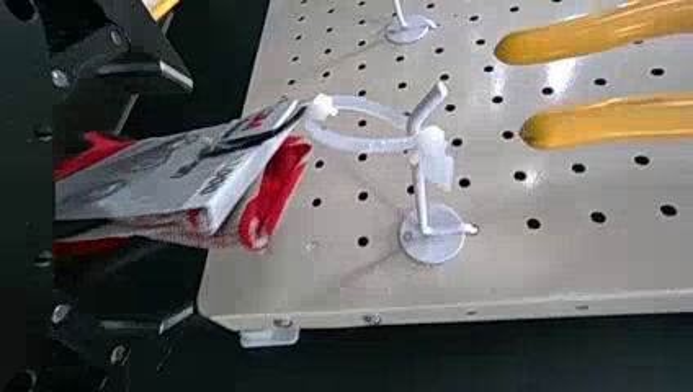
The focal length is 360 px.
Relative to the camera, the gloves located at (162, 188) sits at a depth of 10.8 centimeters.
In the depth comparison of the spot at (496, 332) and the spot at (595, 33), the closer one is the spot at (595, 33).
The z-distance from the camera to the spot at (499, 289) is 16.4 centimeters.
The direct distance between the gloves located at (162, 188) and the spot at (553, 25) works out to 13.6 centimeters.
The camera sees the spot at (545, 363) at a depth of 18.2 centimeters.
